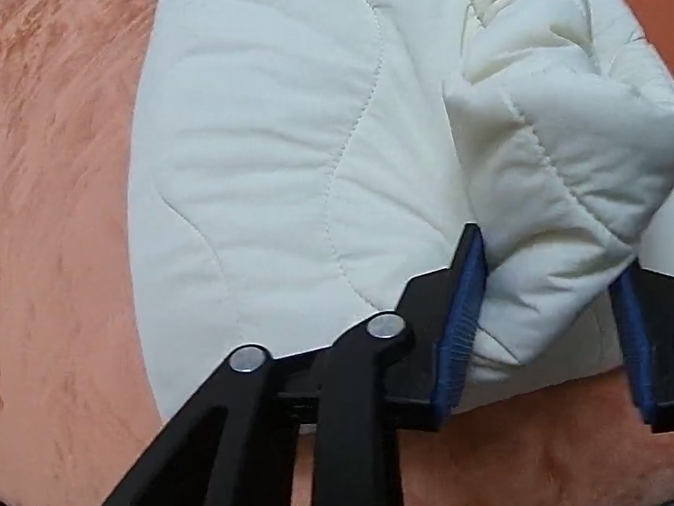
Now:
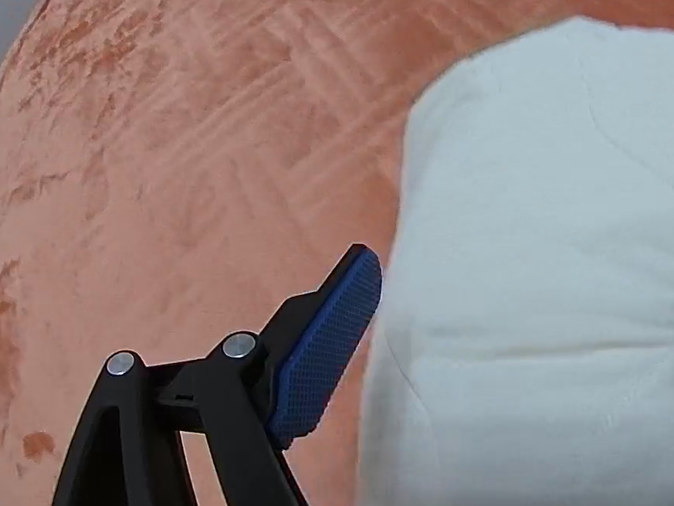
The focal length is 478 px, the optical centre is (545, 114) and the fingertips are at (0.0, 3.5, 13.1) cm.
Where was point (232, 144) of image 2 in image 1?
[120, 65]
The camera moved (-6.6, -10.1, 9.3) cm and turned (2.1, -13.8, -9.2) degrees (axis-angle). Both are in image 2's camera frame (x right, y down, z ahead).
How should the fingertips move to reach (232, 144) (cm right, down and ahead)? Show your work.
Match in image 1: (120, 65)
Lens distortion: too large to triangulate
Depth by eye ≈ 26.5 cm
Right of the camera ≈ -20.6 cm
Down from the camera ≈ 2.0 cm
From the fingertips = (right, down, depth) − fingertips = (-20.6, 2.0, 26.5) − (0.0, 3.5, 13.1) = (-20.6, -1.5, 13.4) cm
If I closed now, would that point be between the fingertips? no
